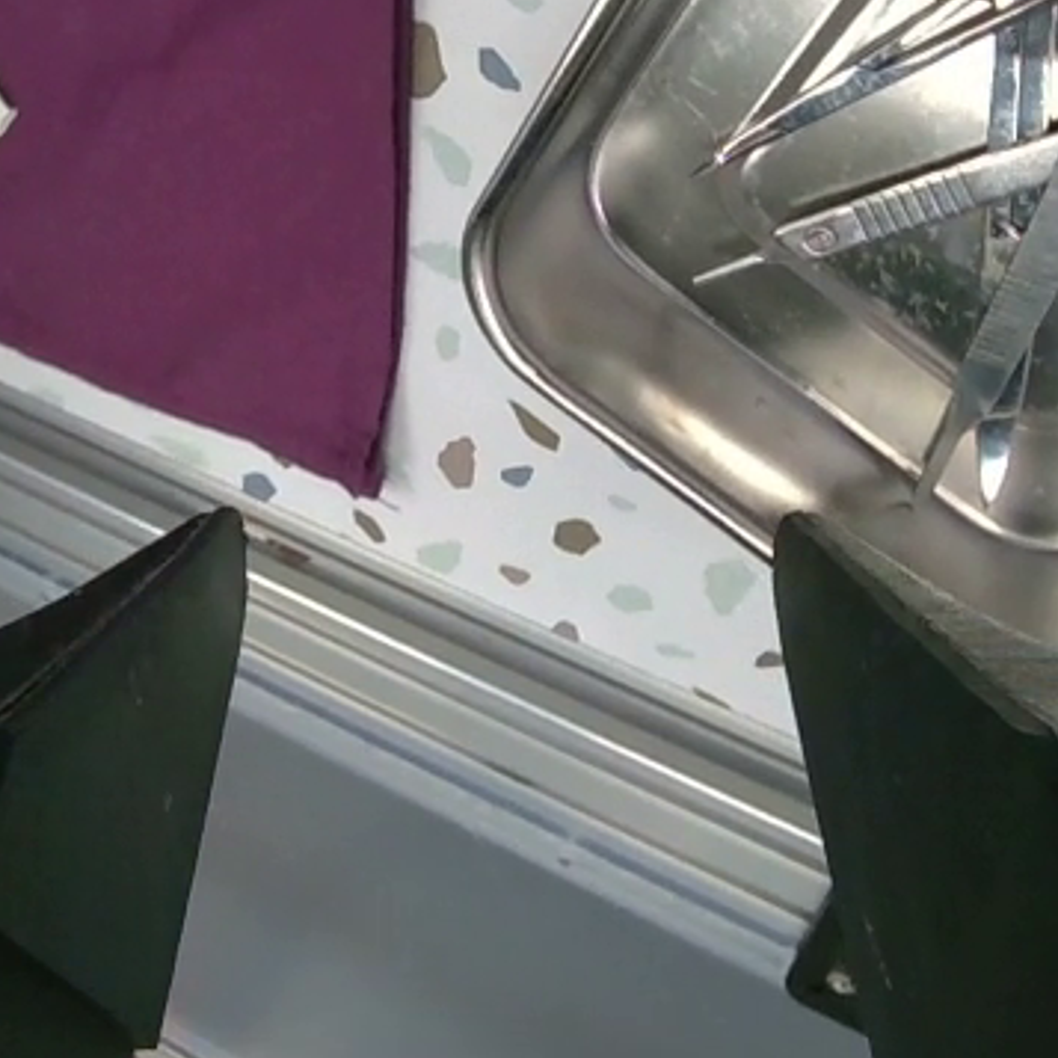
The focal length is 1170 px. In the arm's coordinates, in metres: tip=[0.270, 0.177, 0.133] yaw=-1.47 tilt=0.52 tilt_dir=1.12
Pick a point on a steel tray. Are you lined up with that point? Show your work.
Steel tray: at (644, 226)
Going straight down, the gripper lands at: (772, 169)
Offset right in the image ≈ -0.027 m
Offset up in the image ≈ -0.019 m
Image right, in the arm's axes = (cos(yaw), sin(yaw)) = (cos(-1.47), sin(-1.47)) = (0.101, -0.995)
Image up, in the arm's axes = (-sin(yaw), cos(yaw)) = (0.995, 0.101)
Move = offset right × image right + offset up × image up = -0.027 × (0.101, -0.995) + (-0.019) × (0.995, 0.101) = (-0.022, 0.025) m
Target = tip + move = (0.270, 0.177) + (-0.022, 0.025) = (0.248, 0.202) m
Length of the move = √((-0.022)² + 0.025²) = 0.033 m
Lined up (within 0.02 m)? 0.033 ≥ 0.02, so no
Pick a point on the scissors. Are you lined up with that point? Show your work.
Scissors: at (896, 48)
Going straight down, the gripper lands at: (772, 169)
Offset right in the image ≈ 0.021 m
Offset up in the image ≈ 0.029 m
Image right, in the arm's axes = (cos(yaw), sin(yaw)) = (cos(-1.47), sin(-1.47)) = (0.101, -0.995)
Image up, in the arm's axes = (-sin(yaw), cos(yaw)) = (0.995, 0.101)
Move = offset right × image right + offset up × image up = 0.021 × (0.101, -0.995) + 0.029 × (0.995, 0.101) = (0.031, -0.018) m
Target = tip + move = (0.270, 0.177) + (0.031, -0.018) = (0.301, 0.159) m
Length of the move = √(0.031² + (-0.018)²) = 0.036 m
Lined up (within 0.02 m)? 0.036 ≥ 0.02, so no
